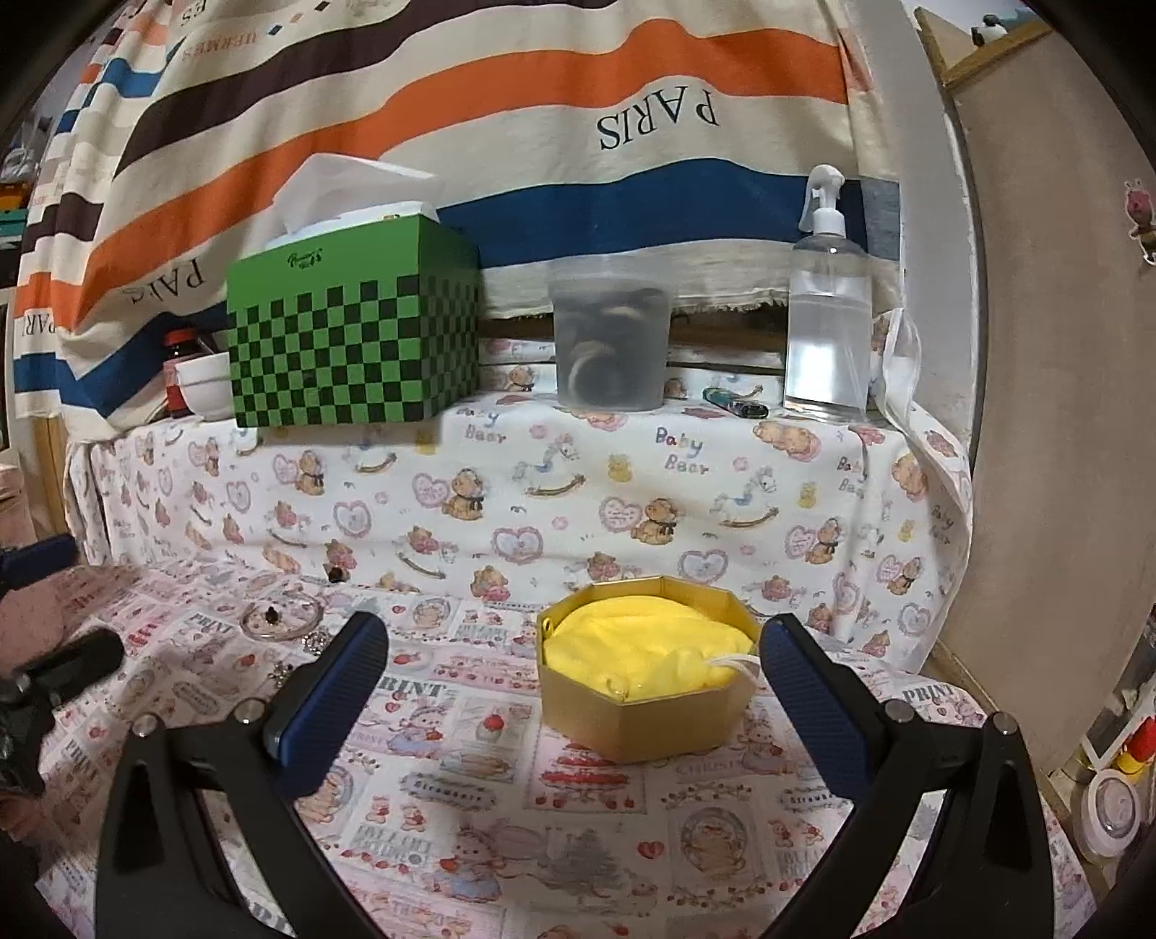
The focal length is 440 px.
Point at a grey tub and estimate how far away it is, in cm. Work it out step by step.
Pixel: (611, 347)
Opposite edges: (554, 342), (668, 342)
Size in the image = 668 - 554 = 114 px
True size ≈ 7.8 cm
Depth = focal length · true size / size in the image = 440 · 7.8 / 114 = 30.1 cm
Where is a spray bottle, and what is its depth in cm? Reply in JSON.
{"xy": [828, 318], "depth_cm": 28.0}
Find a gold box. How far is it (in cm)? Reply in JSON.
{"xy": [651, 712], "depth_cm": 17.0}
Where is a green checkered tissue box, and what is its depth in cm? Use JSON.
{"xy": [355, 333], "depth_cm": 24.3}
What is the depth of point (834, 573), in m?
0.294
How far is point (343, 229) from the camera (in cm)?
21.7
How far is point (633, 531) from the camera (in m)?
0.298
